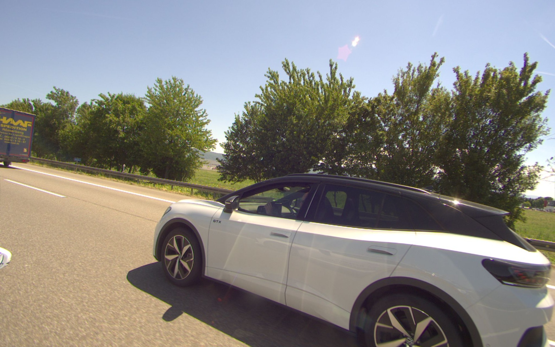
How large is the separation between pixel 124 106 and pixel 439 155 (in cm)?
3001

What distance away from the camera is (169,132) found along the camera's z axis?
25981mm

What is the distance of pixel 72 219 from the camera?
6802 mm

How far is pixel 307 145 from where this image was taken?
1774 cm

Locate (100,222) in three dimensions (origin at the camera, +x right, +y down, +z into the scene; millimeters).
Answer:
(-4334, 960, 6939)

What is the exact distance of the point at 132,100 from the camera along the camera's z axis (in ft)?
110

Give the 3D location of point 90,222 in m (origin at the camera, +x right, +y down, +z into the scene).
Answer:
(-4.50, 0.94, 6.80)

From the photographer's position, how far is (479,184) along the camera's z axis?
43.2ft

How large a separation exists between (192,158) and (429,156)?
21.0 meters

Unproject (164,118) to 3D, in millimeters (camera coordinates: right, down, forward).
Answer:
(-12025, -6384, 30018)

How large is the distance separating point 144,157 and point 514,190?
30275 millimetres

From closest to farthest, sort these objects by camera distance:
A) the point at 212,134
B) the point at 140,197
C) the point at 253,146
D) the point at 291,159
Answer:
the point at 140,197, the point at 291,159, the point at 253,146, the point at 212,134

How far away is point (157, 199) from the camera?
13.3m

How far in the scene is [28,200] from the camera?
28.4ft

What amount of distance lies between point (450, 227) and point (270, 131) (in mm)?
18074

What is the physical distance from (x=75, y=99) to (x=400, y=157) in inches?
1839

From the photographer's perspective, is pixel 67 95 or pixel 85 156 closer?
pixel 85 156

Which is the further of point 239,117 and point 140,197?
point 239,117

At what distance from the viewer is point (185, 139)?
27126 mm

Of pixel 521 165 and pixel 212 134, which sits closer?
pixel 521 165

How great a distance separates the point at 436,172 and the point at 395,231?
14255 millimetres

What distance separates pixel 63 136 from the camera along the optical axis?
35473 millimetres

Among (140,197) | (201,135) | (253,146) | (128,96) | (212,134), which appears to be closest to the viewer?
(140,197)
